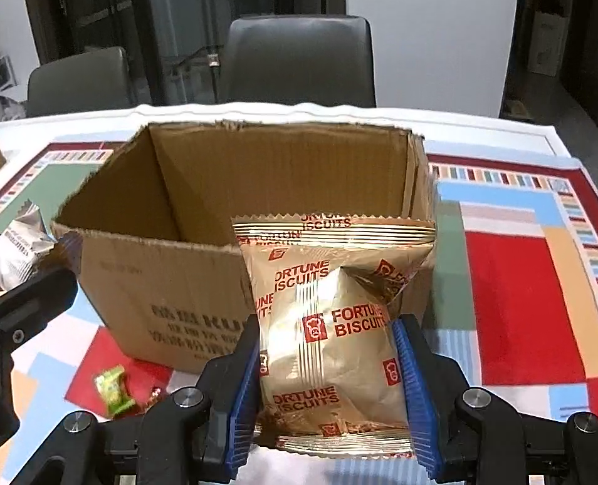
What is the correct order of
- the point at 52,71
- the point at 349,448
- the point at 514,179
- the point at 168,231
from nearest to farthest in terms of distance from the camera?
the point at 349,448, the point at 168,231, the point at 514,179, the point at 52,71

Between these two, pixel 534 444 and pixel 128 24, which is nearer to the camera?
pixel 534 444

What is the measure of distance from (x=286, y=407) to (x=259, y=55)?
36.45 inches

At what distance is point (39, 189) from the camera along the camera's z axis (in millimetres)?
542

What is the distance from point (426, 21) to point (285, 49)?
60.2 centimetres

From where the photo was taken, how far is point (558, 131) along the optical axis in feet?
6.508

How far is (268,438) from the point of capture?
0.099 metres

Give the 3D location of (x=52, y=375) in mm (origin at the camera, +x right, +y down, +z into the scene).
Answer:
(-237, 129, 300)

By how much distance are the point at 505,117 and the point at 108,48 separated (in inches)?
65.64

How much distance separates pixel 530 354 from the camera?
0.916ft

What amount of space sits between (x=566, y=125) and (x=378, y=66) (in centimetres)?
168.9

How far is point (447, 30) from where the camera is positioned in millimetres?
1106

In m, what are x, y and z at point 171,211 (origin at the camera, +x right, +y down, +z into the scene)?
(-0.128, -0.030, 0.371)

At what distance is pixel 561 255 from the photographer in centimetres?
35.5

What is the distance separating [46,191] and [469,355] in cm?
63.5

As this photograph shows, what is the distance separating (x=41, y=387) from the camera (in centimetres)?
29.0

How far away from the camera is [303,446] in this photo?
9.5cm

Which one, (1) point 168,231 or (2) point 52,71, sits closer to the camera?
(1) point 168,231

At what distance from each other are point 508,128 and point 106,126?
0.758 meters

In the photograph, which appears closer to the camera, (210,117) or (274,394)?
(274,394)

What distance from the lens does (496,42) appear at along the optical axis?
1085 millimetres

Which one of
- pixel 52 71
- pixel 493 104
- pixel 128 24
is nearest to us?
pixel 52 71

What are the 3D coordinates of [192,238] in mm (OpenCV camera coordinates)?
(-111, -4, 392)
